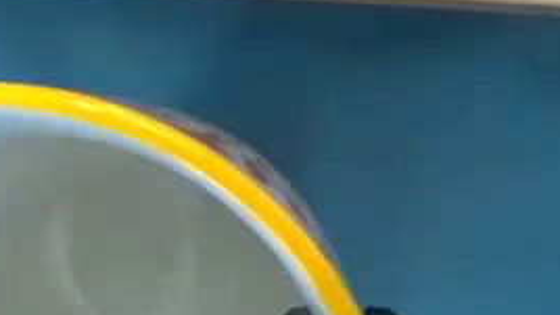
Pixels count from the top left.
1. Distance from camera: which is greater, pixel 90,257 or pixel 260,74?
Pixel 260,74.
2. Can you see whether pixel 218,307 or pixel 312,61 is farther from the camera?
Pixel 312,61.
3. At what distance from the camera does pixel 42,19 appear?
About 164 millimeters.
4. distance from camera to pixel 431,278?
About 159 millimeters.
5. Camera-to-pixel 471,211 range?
About 159 millimeters.
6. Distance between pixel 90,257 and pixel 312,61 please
About 68 millimeters.
